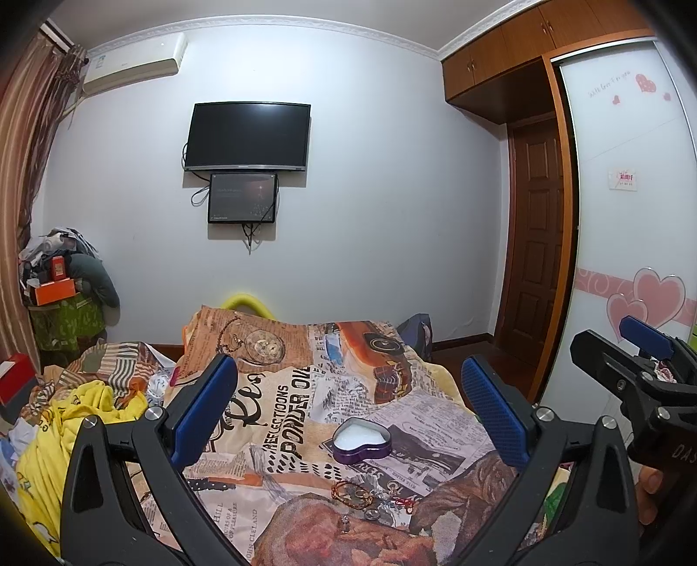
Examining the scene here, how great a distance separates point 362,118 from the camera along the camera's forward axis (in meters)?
1.556

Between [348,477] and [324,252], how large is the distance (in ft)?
4.656

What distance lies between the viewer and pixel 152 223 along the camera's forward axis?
1280 millimetres

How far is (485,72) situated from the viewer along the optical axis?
1228 millimetres

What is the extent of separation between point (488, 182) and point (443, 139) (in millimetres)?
575

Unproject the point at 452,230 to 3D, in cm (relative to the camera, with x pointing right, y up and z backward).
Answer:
(79.1, 38.3, -193.3)

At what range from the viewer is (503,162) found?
196.8 centimetres

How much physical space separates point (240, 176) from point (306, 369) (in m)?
1.198

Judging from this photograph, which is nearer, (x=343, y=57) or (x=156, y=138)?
(x=156, y=138)

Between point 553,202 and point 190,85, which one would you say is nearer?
point 190,85

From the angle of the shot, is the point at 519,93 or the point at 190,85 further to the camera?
the point at 519,93

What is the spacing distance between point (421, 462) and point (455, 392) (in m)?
0.406

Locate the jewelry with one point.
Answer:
(370,496)

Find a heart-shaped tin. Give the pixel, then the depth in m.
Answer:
(362, 440), 0.409 m

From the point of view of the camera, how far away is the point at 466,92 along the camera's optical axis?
146.9cm

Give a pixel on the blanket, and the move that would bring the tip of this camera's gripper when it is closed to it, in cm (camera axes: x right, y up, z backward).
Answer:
[305, 392], offset (-9.6, -21.1, -41.7)

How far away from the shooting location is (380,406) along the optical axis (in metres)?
0.539

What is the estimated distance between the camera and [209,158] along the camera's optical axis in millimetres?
1267

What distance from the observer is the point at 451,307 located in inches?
81.58

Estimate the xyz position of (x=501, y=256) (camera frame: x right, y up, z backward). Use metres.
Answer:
(1.362, 0.216, -2.121)
